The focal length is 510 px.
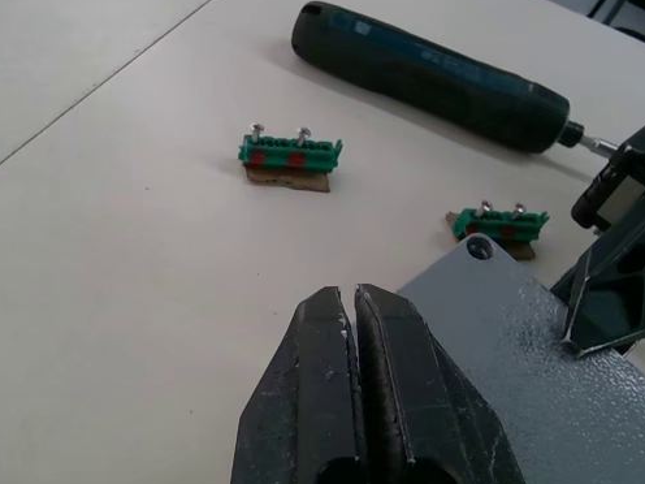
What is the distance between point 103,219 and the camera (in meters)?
0.211

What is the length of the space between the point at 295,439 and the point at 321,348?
0.015 metres

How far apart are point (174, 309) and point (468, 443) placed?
0.148 meters

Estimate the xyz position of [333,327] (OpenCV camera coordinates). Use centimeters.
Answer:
(0.2, 1.3, 7.7)

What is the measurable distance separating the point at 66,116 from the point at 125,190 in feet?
0.190

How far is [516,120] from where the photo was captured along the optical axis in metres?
0.312

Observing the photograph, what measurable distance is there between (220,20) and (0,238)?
22.3 cm

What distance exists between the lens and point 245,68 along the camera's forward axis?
31.7 centimetres

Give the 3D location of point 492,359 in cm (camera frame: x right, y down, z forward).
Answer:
(4.1, 2.9, 12.6)

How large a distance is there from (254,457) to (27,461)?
12.1 cm

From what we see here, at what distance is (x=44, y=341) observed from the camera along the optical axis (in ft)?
0.552

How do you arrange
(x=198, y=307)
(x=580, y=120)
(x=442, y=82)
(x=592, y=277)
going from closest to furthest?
1. (x=592, y=277)
2. (x=198, y=307)
3. (x=442, y=82)
4. (x=580, y=120)

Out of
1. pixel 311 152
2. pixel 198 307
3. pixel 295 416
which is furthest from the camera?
pixel 311 152

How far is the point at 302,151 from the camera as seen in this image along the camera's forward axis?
0.244 meters

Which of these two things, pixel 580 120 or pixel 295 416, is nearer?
pixel 295 416

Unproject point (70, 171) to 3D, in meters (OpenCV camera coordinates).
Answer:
(-0.112, -0.032, 0.224)

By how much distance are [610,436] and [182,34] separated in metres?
0.312

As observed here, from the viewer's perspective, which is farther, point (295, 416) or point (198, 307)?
point (198, 307)

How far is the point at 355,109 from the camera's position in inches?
12.48

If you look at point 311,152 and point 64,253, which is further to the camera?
point 311,152

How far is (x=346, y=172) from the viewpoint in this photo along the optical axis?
0.275 metres

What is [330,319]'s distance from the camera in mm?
78

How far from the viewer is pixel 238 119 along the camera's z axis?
28.1cm
